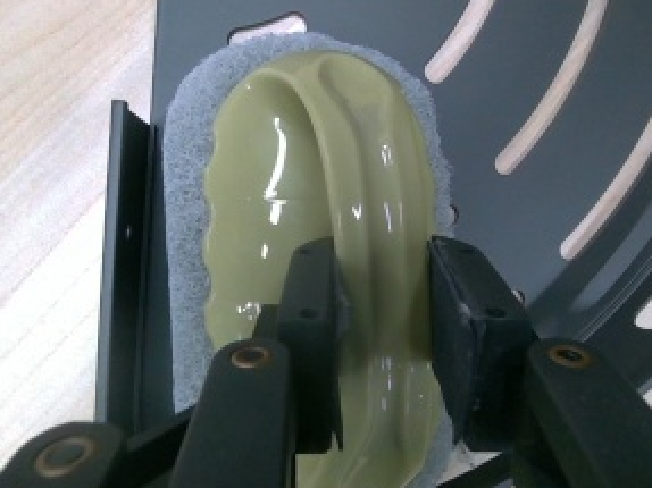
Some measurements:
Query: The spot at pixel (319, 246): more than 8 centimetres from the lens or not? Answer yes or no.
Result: Yes.
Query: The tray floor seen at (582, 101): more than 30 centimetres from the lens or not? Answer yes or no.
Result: No.
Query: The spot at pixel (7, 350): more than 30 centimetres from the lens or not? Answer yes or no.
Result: No.
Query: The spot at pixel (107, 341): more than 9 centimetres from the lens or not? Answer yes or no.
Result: Yes.
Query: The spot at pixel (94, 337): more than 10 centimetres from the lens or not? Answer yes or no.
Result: Yes.
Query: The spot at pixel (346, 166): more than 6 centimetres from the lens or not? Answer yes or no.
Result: Yes.
